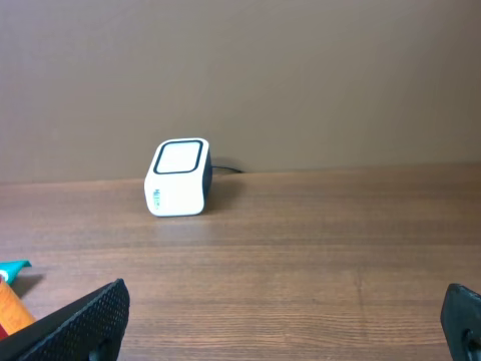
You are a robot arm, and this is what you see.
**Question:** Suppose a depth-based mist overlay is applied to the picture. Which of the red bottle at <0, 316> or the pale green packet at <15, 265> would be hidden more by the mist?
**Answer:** the pale green packet

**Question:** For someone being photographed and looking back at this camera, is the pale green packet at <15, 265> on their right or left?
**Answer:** right

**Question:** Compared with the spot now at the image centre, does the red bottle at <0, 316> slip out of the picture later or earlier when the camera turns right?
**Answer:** earlier

